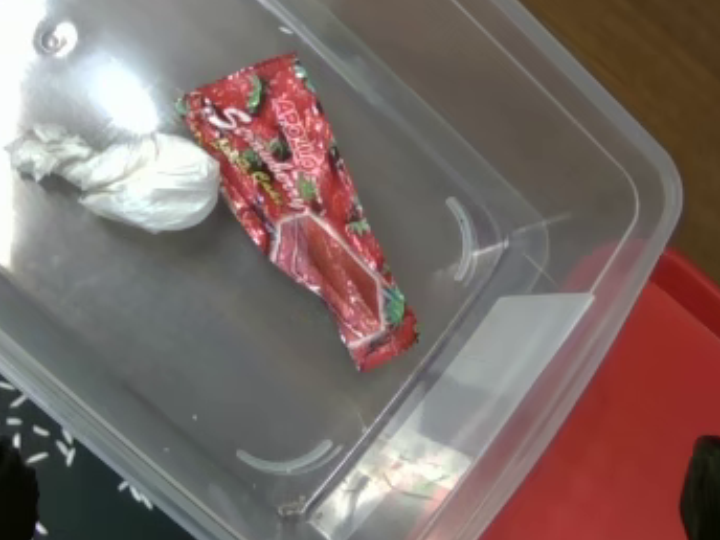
(1) Can you confirm the white tissue lies to the right of the end effector?
A: Yes B: No
Solution: B
(2) What side-to-side motion aligns the claw with the red-and-white wrapper?
A: left by 0.022m B: right by 0.022m
Solution: A
(3) If the gripper moves 0.3m in the direction it points, is it still short of the red-and-white wrapper, or not?
A: Yes B: No
Solution: B
(4) How far to go forward till I'm level with the white tissue?
A: 0.073m B: 0.034m C: 0.159m
Solution: C
